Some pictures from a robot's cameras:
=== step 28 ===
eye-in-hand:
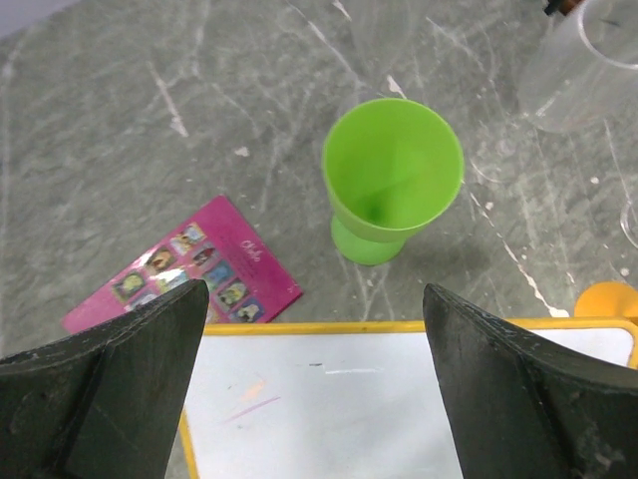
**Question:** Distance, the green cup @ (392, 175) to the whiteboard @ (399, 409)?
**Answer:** 17.3 cm

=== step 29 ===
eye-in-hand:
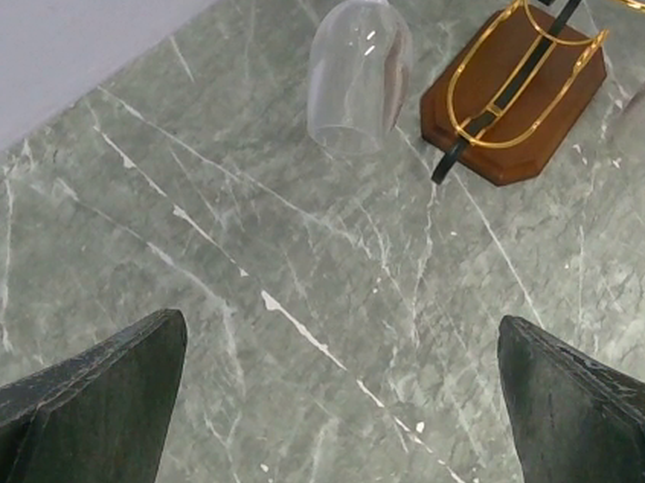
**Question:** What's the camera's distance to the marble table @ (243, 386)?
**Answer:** 49.3 cm

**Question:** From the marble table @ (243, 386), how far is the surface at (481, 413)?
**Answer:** 19.8 cm

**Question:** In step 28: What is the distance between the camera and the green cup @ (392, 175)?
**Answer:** 31.1 cm

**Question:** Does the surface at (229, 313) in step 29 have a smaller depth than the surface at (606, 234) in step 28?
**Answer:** no

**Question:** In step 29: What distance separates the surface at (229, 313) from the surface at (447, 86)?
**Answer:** 30.9 cm

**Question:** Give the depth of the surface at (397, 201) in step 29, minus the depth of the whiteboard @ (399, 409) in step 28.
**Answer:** 30.2 cm

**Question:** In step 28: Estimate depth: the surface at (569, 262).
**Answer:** 37.8 cm

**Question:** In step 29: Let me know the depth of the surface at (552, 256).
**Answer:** 54.4 cm

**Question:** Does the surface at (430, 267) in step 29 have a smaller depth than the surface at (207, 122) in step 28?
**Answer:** no

